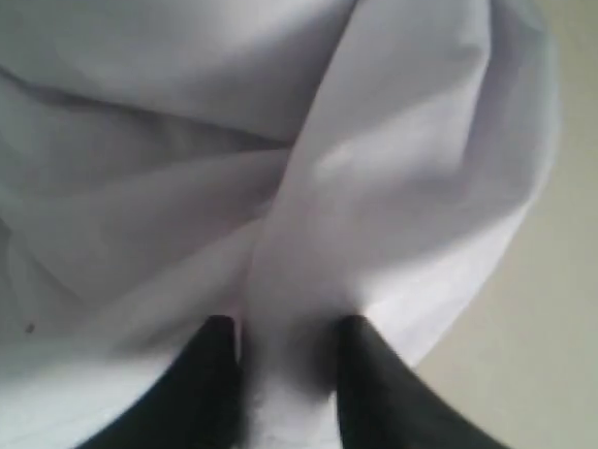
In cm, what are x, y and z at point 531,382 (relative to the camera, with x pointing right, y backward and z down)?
(8.4, -18.8, 5.7)

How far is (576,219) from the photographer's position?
0.613 feet

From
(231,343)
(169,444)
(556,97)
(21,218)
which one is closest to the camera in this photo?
(169,444)

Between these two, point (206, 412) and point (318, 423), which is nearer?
point (206, 412)

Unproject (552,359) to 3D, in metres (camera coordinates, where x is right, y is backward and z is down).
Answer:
(0.091, -0.189, 0.049)

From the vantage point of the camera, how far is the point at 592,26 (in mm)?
182

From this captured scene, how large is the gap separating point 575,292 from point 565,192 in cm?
3.7

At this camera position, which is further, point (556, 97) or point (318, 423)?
point (556, 97)

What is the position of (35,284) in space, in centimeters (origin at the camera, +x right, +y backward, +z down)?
(-7.5, -14.5, 1.7)

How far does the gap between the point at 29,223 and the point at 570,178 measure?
0.178m

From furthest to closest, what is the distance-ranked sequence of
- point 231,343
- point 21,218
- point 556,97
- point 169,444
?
point 556,97
point 21,218
point 231,343
point 169,444

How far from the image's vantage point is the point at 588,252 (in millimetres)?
189

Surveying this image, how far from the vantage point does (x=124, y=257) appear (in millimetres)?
143

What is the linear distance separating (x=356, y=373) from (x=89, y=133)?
0.339 ft

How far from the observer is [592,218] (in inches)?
7.40

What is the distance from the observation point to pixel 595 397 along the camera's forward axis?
0.194 metres

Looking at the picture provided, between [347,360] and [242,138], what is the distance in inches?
3.31

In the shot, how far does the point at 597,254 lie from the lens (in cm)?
18.9

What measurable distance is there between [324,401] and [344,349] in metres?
0.022

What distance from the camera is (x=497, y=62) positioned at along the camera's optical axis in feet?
0.560

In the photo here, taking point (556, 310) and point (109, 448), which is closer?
point (109, 448)

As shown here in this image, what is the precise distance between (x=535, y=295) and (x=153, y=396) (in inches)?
5.91

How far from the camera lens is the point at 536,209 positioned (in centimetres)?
18.3
